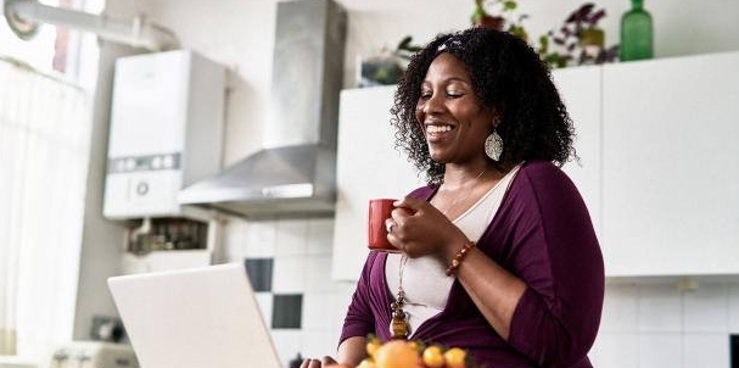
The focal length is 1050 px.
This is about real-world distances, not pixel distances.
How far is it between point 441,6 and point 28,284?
200cm

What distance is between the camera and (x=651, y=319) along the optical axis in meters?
3.64

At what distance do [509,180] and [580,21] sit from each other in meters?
2.31

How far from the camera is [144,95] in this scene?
4.47 m

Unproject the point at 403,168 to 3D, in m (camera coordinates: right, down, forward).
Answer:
(0.12, -0.06, 3.80)

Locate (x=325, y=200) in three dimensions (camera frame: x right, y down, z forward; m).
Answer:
(-0.16, 0.06, 3.94)

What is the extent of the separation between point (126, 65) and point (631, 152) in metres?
2.27

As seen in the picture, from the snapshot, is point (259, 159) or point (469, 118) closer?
point (469, 118)

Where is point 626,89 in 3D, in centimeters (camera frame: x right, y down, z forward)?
(85, -31, 347)

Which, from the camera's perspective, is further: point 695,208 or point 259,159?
point 259,159

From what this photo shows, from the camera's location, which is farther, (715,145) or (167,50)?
(167,50)

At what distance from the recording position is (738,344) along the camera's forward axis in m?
3.50

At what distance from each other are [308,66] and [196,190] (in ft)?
2.20

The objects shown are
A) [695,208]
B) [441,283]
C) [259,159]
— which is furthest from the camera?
[259,159]

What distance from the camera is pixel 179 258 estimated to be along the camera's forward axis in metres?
4.53

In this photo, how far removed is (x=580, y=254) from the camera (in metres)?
1.43

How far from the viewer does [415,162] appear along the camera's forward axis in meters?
1.92

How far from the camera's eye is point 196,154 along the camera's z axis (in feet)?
14.4

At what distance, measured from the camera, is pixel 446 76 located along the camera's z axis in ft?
5.47

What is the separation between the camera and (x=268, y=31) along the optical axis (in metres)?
4.61

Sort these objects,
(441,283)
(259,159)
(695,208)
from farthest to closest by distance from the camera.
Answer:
1. (259,159)
2. (695,208)
3. (441,283)

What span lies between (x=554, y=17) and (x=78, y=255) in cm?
220

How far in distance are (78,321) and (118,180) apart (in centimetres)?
61
